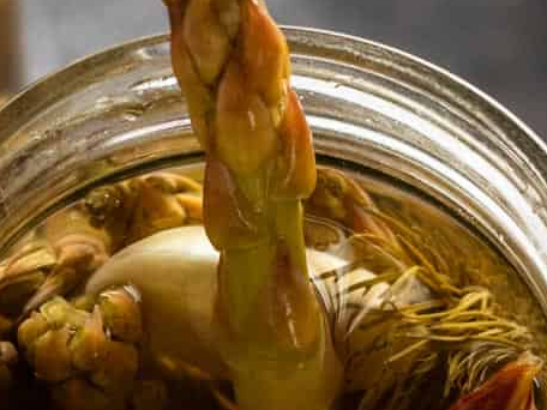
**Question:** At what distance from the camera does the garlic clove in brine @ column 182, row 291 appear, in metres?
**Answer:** Roughly 0.408 m.

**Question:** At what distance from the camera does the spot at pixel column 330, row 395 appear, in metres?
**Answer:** Roughly 0.403 m.

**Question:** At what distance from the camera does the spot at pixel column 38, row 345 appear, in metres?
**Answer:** Roughly 0.400 m.

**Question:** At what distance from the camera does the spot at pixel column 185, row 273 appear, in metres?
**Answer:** Roughly 0.408 m.

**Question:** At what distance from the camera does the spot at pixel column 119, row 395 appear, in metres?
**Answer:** Roughly 0.404 m.

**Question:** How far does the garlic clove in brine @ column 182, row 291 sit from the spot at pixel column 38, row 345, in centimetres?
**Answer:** Estimated: 1.7 cm.

